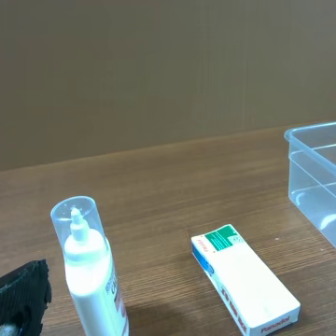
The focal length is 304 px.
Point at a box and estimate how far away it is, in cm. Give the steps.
Location: (244, 291)
Edge pixels: (220, 294), (266, 265)
Apparent size = sqrt((266 - 220)^2 + (294 - 265)^2) = 54 px
Real size: about 5.2 cm
Depth = focal length * real size / apparent size = 304 * 5.2 / 54 = 29.3 cm
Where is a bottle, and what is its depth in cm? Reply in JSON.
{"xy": [91, 270], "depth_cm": 19.9}
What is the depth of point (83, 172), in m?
0.560
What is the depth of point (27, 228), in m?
0.422
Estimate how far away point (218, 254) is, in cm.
31.1
